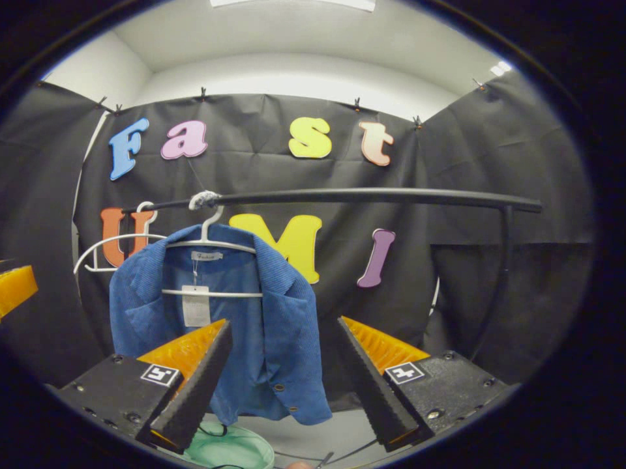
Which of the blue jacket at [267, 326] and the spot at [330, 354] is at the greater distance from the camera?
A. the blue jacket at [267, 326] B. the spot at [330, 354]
B. the spot at [330, 354]
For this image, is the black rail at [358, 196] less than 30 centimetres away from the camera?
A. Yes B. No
A. Yes
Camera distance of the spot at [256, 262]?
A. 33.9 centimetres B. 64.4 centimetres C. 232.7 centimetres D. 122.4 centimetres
A. 33.9 centimetres
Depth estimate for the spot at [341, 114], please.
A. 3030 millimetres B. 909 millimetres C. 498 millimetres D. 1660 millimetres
B. 909 millimetres
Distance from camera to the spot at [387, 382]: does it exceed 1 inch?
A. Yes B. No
A. Yes
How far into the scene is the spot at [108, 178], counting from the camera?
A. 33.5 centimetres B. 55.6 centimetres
B. 55.6 centimetres
